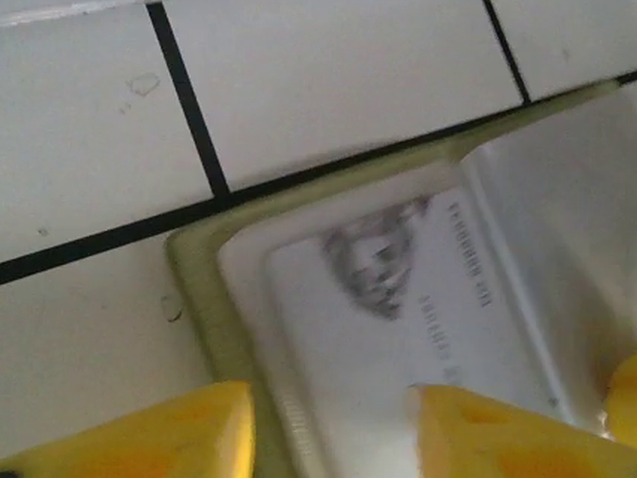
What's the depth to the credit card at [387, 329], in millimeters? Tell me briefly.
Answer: About 128 mm.
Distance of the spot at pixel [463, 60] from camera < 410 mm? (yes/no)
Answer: yes
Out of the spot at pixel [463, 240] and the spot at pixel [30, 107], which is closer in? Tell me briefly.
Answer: The spot at pixel [30, 107] is the nearer one.
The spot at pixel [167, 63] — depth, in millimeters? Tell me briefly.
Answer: About 128 mm from the camera.
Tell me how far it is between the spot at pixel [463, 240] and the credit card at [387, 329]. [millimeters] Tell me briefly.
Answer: The distance is about 31 mm.
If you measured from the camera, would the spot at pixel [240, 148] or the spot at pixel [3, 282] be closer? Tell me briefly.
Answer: The spot at pixel [3, 282] is the nearer one.
